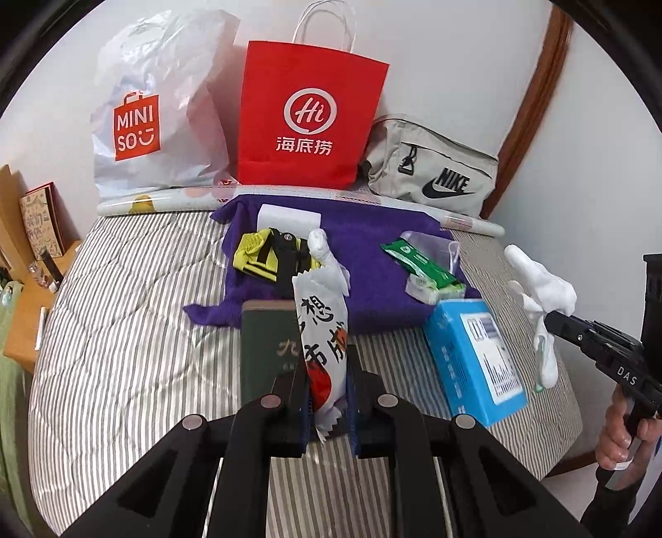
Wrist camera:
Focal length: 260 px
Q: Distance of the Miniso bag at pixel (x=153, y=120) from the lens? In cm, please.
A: 23.4 cm
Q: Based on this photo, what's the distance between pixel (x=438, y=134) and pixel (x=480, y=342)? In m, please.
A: 0.410 m
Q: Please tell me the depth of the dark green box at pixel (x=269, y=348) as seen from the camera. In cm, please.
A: 19.2 cm
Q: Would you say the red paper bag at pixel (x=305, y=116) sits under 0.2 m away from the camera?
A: no
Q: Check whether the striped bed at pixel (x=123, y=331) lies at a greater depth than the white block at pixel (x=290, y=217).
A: no
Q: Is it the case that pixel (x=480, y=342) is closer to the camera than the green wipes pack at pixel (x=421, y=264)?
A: yes
